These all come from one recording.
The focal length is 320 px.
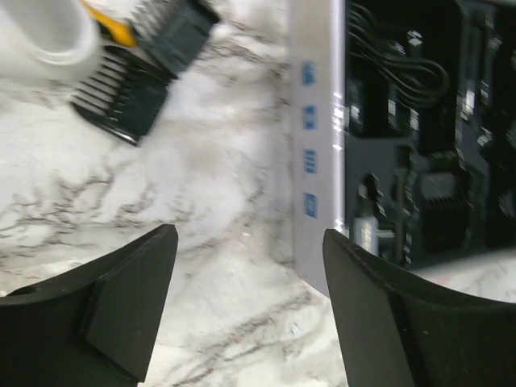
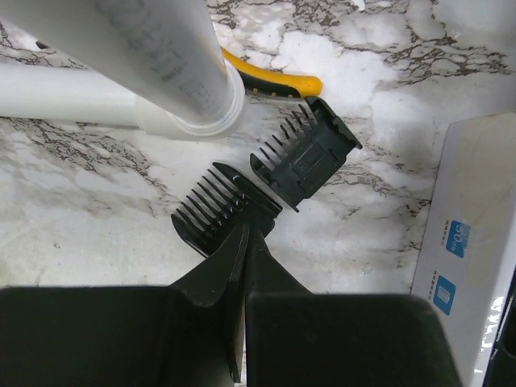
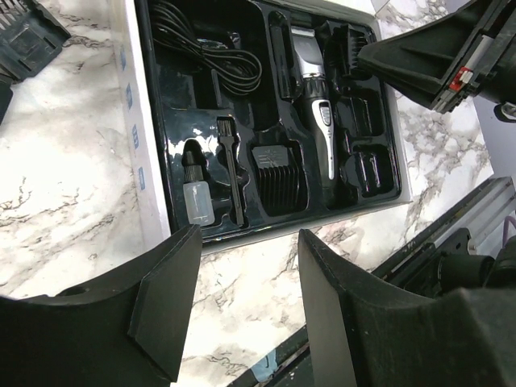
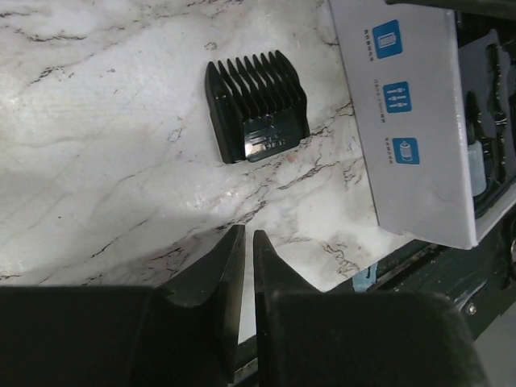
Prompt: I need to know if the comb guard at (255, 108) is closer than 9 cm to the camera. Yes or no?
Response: no

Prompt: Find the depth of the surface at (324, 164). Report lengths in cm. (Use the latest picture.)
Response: 18.8 cm

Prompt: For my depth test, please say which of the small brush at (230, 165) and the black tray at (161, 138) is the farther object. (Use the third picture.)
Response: the small brush

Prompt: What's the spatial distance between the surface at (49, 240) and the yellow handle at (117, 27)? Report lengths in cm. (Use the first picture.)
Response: 13.4 cm

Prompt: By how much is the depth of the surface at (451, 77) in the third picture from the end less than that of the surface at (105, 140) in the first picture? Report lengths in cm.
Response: 2.6 cm

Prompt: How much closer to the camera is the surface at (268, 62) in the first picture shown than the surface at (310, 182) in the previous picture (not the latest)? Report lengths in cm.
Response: 4.8 cm

